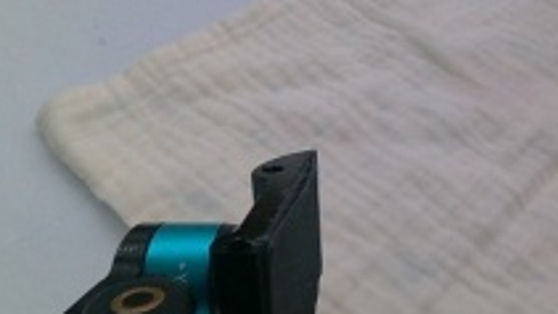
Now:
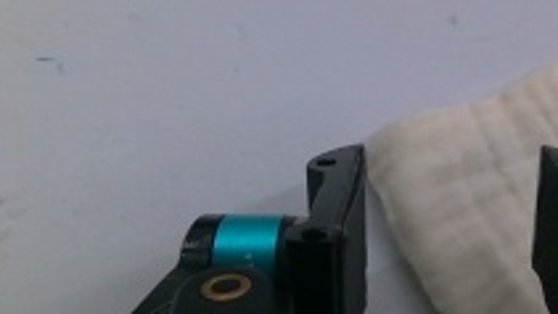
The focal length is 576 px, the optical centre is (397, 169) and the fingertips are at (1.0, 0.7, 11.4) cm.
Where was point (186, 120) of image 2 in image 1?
out of view
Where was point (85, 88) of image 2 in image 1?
out of view
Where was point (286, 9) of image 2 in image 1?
out of view
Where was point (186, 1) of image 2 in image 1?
out of view
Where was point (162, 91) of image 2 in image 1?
out of view
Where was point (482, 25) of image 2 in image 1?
[121, 40]
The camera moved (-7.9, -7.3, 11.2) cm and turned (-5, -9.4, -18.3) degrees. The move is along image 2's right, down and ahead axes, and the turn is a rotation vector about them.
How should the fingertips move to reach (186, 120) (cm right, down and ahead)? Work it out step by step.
Match in image 1: out of view, so can't triangulate
Estimated depth ≈ 12.5 cm
Right of the camera = (x - centre x) * depth / focal length = (186 - 397) * 12.5 / 576 = -4.6 cm
Down from the camera = (y - centre y) * depth / focal length = (120 - 169) * 12.5 / 576 = -1.1 cm
From the fingertips = (right, down, depth) - fingertips = (-4.6, -1.1, 12.5) - (1.0, 0.7, 11.4) = (-5.6, -1.8, 1.1) cm
Is that point where the fingertips would close? no
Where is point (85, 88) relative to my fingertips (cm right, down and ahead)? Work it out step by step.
Match in image 1: out of view, so can't triangulate
Estimated depth ≈ 12.5 cm
Right of the camera = (x - centre x) * depth / focal length = (85 - 397) * 12.5 / 576 = -6.8 cm
Down from the camera = (y - centre y) * depth / focal length = (88 - 169) * 12.5 / 576 = -1.8 cm
From the fingertips = (right, down, depth) - fingertips = (-6.8, -1.8, 12.5) - (1.0, 0.7, 11.4) = (-7.8, -2.5, 1.1) cm
Is that point where the fingertips would close? no
